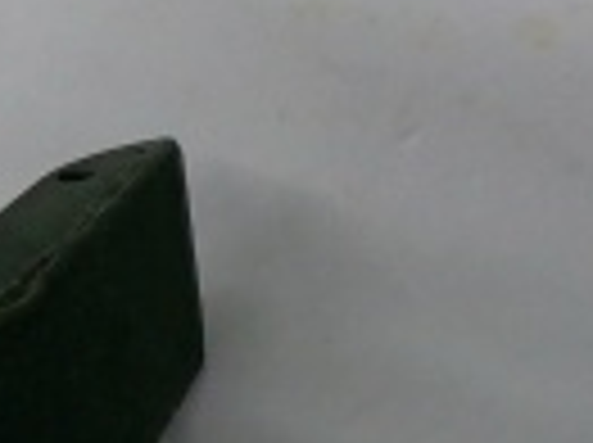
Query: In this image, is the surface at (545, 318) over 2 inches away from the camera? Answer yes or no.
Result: yes
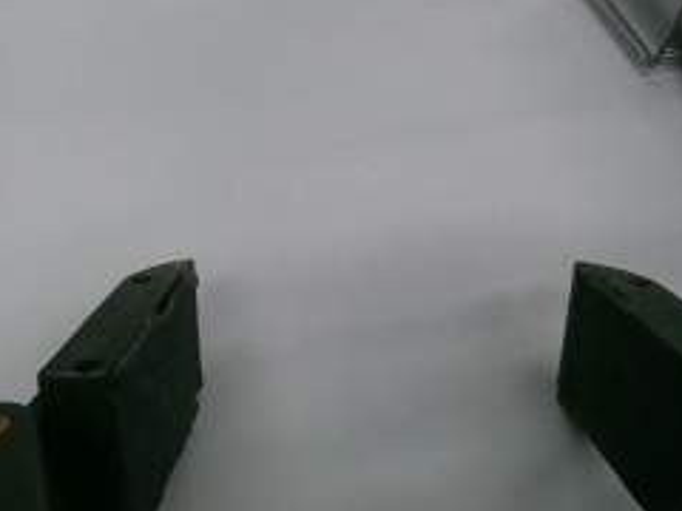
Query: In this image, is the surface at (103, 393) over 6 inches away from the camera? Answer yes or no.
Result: no
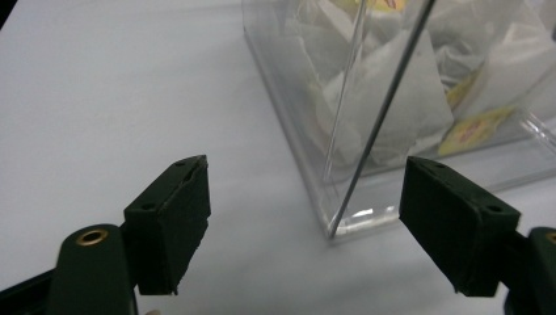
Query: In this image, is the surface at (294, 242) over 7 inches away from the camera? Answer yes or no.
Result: no
